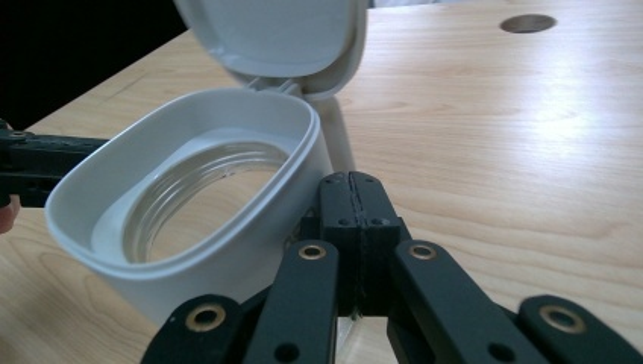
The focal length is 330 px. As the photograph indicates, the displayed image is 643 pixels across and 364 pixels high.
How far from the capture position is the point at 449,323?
0.052 m

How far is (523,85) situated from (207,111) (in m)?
0.243

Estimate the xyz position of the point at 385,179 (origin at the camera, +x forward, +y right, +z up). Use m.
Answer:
(0.217, 0.043, 0.001)

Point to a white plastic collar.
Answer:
[188,188]

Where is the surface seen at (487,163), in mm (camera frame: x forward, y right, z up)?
(209, 106, 12)

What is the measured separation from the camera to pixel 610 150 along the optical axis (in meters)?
0.194

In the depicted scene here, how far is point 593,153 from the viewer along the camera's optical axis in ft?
0.642

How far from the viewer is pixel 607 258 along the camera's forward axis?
150mm

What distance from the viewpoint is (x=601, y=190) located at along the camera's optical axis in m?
0.177

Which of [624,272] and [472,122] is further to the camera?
[472,122]

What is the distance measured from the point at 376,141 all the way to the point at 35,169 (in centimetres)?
19.7

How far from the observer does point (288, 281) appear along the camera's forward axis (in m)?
0.062

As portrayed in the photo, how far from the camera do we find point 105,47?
28.68 inches

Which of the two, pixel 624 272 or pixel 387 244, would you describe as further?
pixel 624 272

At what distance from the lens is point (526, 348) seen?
0.046 metres

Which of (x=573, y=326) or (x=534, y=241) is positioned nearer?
(x=573, y=326)

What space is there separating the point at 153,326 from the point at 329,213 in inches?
5.83
